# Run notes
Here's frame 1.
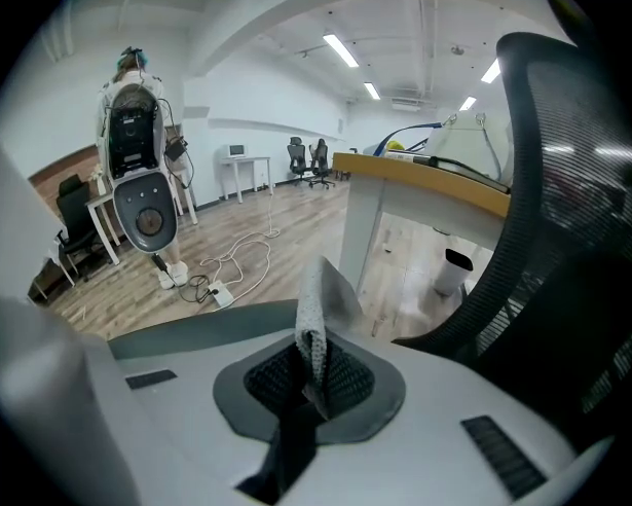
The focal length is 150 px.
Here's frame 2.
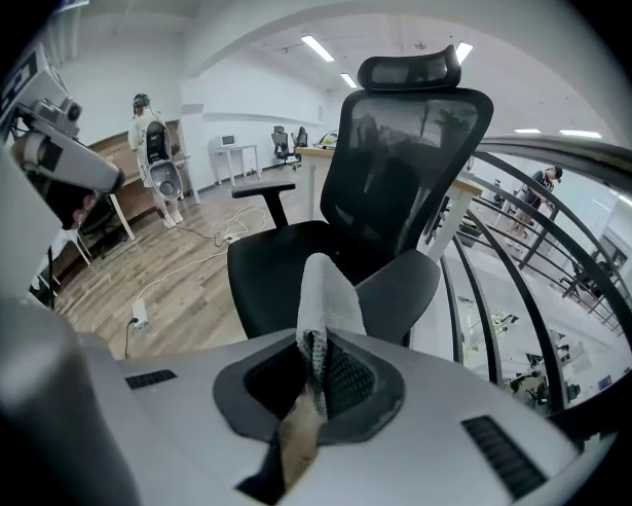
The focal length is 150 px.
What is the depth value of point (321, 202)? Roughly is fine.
2 ft
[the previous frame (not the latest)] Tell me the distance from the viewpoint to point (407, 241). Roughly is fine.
5 ft
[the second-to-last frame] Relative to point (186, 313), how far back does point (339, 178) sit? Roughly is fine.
14 ft
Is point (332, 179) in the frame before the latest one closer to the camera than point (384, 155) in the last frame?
no
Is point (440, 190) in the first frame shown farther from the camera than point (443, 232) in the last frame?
no
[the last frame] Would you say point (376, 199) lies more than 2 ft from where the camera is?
no
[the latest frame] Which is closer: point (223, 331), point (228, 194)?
point (223, 331)
